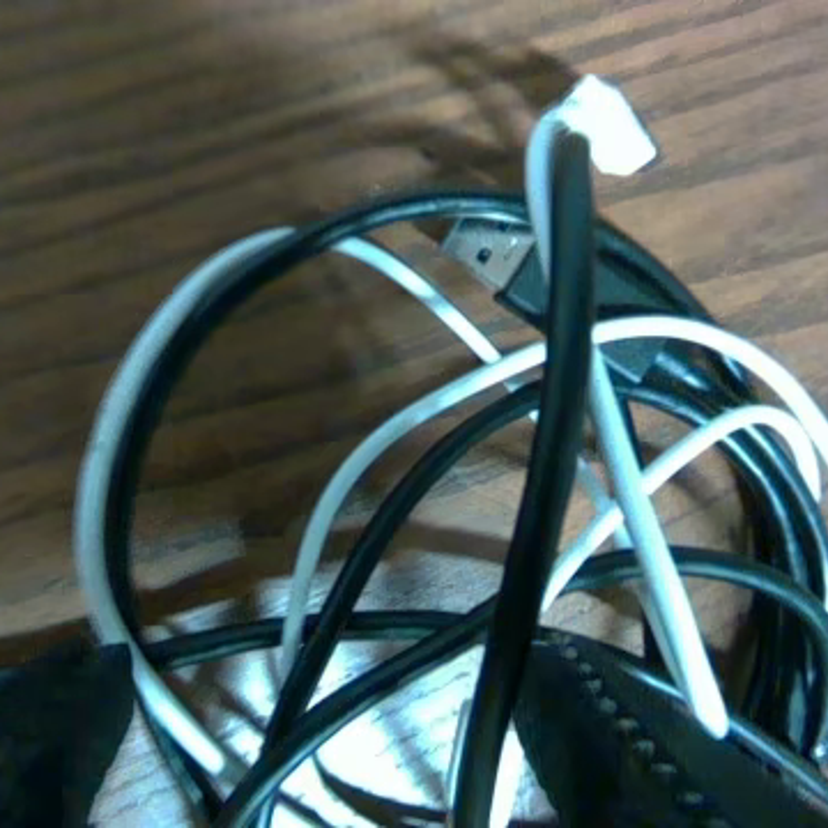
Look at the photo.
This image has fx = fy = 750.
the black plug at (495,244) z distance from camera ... 12.8 centimetres
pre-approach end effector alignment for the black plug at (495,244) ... 3.0 centimetres right, 4.2 centimetres up
